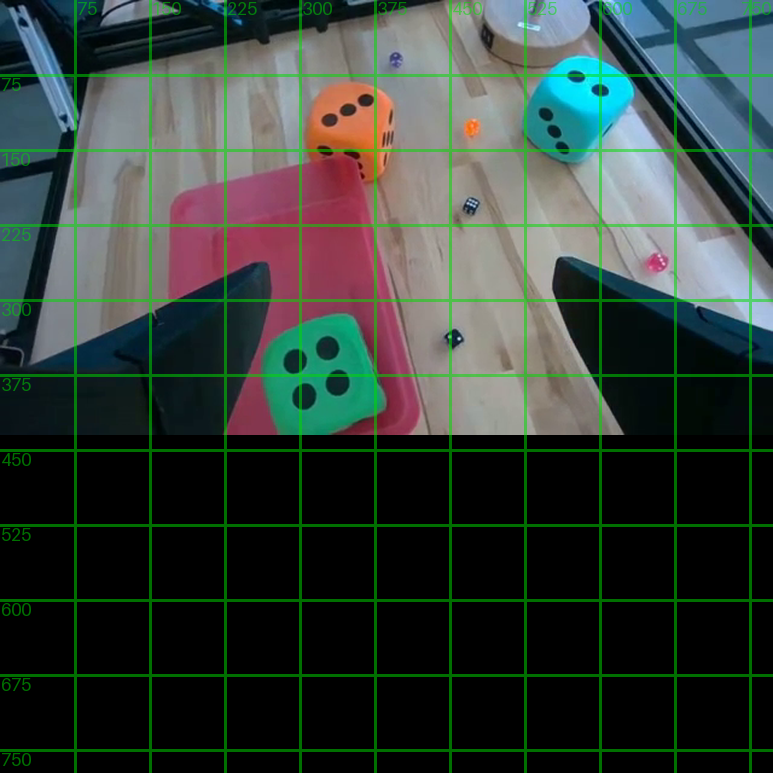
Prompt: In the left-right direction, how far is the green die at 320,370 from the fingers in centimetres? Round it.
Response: left: 6

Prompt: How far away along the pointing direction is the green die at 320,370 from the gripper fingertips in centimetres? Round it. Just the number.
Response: 13

